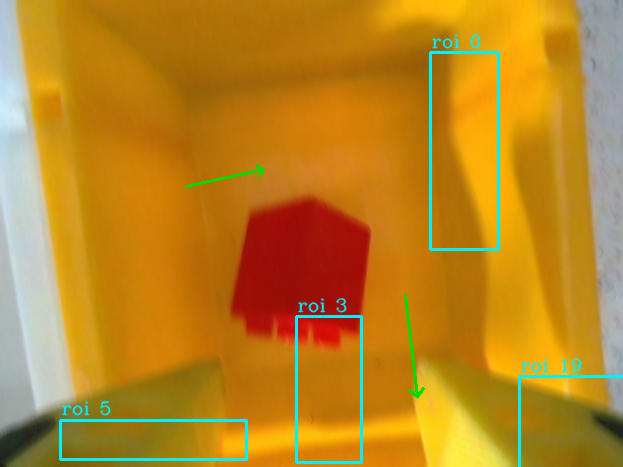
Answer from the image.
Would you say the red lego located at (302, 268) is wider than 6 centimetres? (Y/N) N
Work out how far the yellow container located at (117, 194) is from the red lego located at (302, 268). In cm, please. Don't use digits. five centimetres
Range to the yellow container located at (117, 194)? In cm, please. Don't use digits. ten centimetres
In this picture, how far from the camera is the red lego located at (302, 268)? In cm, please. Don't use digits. twelve centimetres
